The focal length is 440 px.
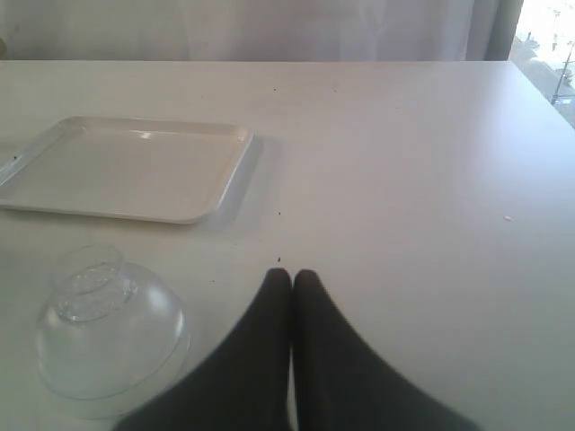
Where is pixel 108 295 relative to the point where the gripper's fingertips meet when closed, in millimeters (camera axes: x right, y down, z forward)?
(-102, 23, 131)

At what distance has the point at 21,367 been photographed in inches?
10.92

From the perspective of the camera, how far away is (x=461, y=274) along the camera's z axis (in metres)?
0.327

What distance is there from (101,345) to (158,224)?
0.155m

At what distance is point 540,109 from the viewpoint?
20.89 inches

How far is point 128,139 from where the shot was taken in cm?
50.6

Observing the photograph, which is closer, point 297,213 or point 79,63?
point 297,213

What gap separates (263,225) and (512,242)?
19.9 centimetres

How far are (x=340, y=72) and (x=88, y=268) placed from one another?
48.8 centimetres

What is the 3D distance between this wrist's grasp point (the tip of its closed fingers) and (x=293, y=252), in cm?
23.1

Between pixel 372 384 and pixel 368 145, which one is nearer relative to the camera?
pixel 372 384

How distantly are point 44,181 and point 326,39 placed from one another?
1.477 feet

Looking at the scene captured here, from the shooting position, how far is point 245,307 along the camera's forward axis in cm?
30.9

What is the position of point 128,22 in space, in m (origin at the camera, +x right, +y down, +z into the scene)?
(-0.249, -0.273, 0.703)

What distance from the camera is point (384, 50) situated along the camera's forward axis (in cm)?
68.9

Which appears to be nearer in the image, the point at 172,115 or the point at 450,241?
the point at 450,241

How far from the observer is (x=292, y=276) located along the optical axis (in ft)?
0.364

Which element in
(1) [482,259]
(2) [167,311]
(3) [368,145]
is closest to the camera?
(2) [167,311]

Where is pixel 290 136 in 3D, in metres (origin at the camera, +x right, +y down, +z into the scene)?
(0.005, -0.067, 0.501)

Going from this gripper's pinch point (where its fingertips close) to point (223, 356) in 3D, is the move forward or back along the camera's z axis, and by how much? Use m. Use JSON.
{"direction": "back", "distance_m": 0.045}

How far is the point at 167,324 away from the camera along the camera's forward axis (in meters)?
0.273

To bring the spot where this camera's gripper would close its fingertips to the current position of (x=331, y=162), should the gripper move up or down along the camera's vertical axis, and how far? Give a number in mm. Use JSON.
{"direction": "up", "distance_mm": 68}

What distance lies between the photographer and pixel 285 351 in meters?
0.083

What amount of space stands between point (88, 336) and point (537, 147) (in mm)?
446

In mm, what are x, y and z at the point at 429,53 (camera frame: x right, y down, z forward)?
(219, -219, 684)

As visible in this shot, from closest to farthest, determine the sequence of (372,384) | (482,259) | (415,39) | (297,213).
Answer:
(372,384)
(482,259)
(297,213)
(415,39)

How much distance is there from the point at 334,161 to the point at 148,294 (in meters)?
0.249
